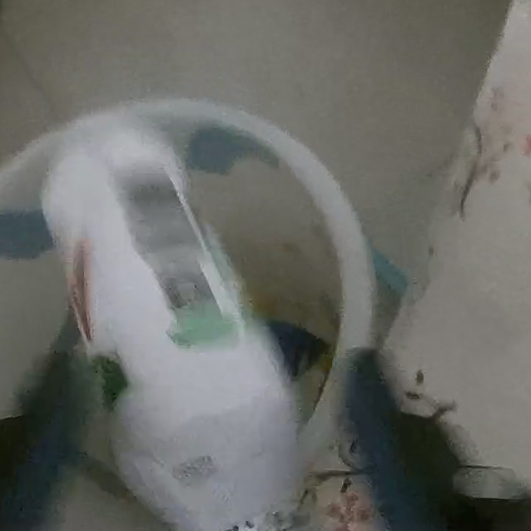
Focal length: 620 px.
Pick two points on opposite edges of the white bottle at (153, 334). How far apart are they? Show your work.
Real size ≈ 2.7 cm
Endpoints: (90, 353), (245, 309)
Size in pixels = sqrt((245 - 90)^2 + (353 - 309)^2) = 161 px
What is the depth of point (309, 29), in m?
0.707
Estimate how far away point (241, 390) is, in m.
0.086
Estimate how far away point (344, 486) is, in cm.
14.9
